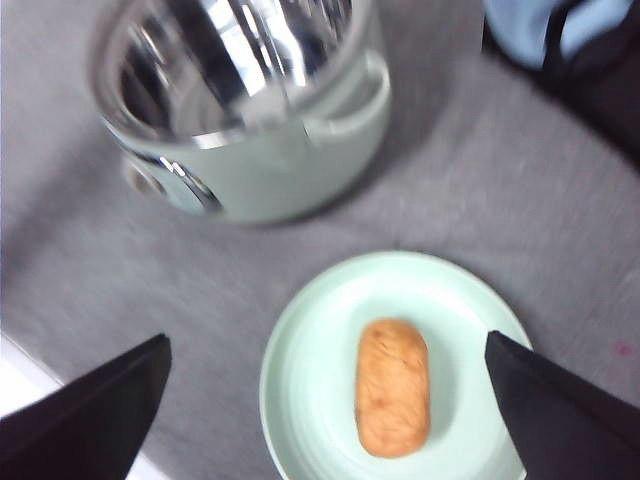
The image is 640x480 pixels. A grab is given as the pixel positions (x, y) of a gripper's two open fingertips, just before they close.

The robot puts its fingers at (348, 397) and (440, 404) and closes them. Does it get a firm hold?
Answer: Yes

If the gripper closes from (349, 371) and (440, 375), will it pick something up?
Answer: Yes

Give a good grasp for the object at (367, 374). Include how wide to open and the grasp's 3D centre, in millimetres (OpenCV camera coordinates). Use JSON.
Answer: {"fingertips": [[343, 384], [446, 390]], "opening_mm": 73, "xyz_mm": [47, 107, 326]}

